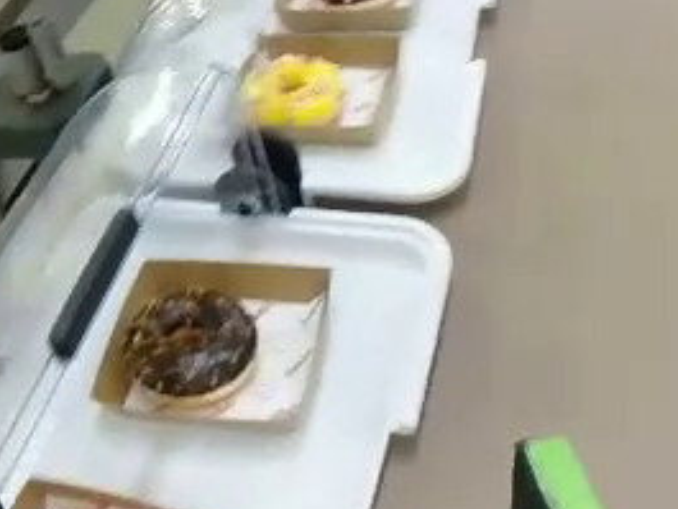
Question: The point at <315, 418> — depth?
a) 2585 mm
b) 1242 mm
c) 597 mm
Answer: c

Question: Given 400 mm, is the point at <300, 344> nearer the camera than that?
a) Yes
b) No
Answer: b

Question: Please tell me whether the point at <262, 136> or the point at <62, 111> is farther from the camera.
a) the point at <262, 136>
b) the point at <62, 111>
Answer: b

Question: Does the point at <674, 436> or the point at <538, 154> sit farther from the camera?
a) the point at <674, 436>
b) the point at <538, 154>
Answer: b

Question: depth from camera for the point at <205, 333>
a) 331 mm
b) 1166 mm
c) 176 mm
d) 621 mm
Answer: d

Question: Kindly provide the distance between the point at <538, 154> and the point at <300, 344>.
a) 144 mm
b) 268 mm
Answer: b

